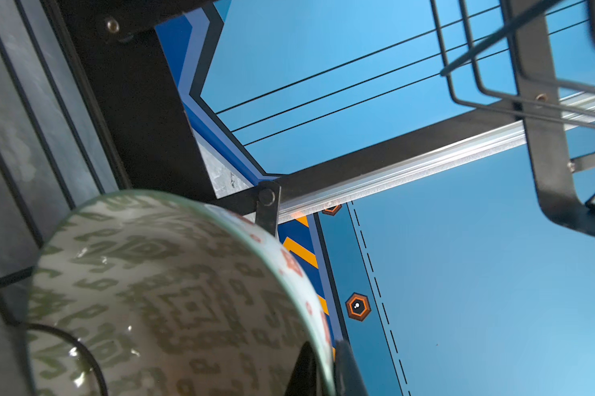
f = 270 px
need to line up on the dish rack seen at <102, 17>, how much each way -> left by 11.0cm; up by 10.5cm
left/right distance from the fingertips to the grey-green patterned bowl seen at <185, 297> -> left by 6.6cm
Tell me how far into the scene the dish rack seen at <102, 17> sits, measured from the camera. -> about 13.1cm
what is distance of the grey-green patterned bowl seen at <185, 297> to the camera -> about 12.6cm
